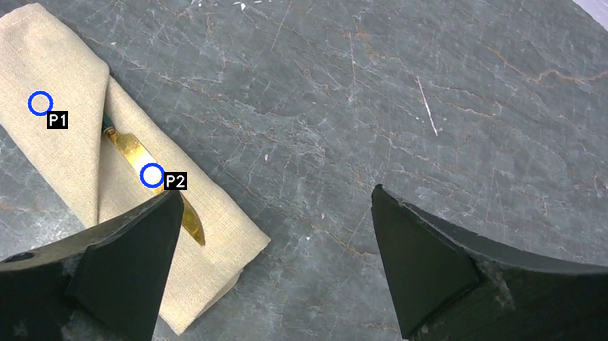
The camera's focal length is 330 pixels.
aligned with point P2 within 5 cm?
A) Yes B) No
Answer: B
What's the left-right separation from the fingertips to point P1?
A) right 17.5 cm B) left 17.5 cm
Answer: B
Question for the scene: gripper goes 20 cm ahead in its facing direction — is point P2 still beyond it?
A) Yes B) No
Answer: B
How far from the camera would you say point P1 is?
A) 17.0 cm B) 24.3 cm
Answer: B
